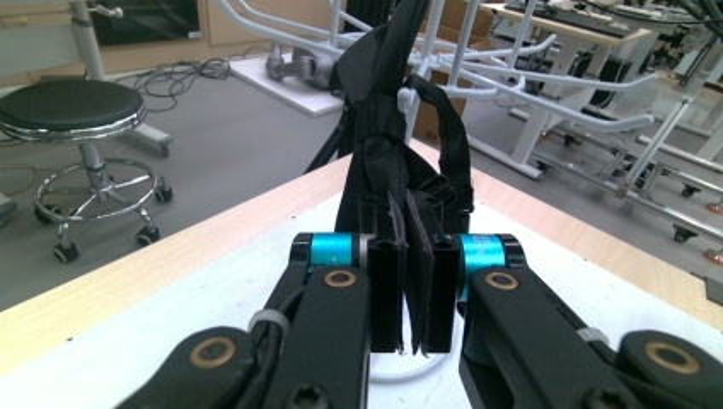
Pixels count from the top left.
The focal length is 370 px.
<question>Need to know how much deeper the point at <584, 307> is than the point at <435, 224>. Answer in meters.</question>
<answer>Looks like 0.253 meters.</answer>
<question>Could you estimate how far the point at <708, 256> is from the camera? Answer in meters.</question>
<answer>1.559 meters, roughly.</answer>
<question>Quick sanity check: the folded strap at pixel <382, 109> more than 0.063 meters out from the camera?</question>
<answer>yes</answer>
